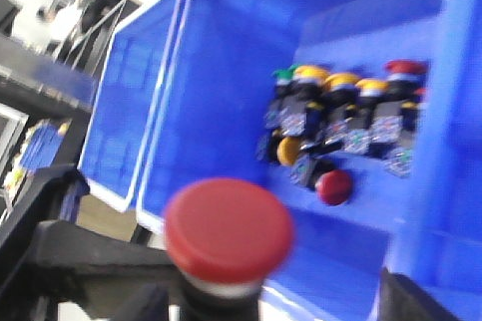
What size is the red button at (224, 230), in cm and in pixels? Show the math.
Real size ~ 3.6 cm
Edge pixels: (166, 230), (292, 230)
Size in pixels = 292 - 166 = 126 px
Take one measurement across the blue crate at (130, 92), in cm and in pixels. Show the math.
Real size ~ 31.7 cm
Edge pixels: (102, 200), (152, 3)
Size in pixels = sqrt((152 - 102)**2 + (200 - 3)**2) = 203 px
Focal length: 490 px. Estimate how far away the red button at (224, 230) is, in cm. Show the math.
Depth = focal length * real size / size in pixels = 490 * 3.6 / 126 = 14.0 cm
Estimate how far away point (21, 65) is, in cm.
94.0
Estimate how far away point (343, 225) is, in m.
0.508
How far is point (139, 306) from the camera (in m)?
0.099
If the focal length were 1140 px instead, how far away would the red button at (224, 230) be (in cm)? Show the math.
Depth = focal length * real size / size in pixels = 1140 * 3.6 / 126 = 32.6 cm
